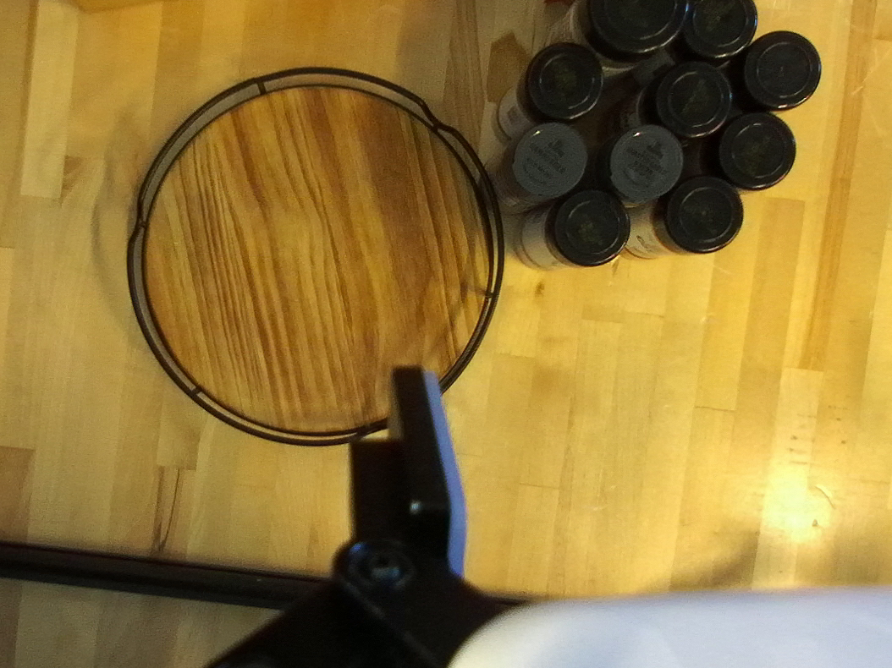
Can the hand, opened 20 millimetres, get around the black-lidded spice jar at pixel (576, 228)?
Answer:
No.
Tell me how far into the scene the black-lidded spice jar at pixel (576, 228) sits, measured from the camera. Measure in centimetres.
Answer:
50.0
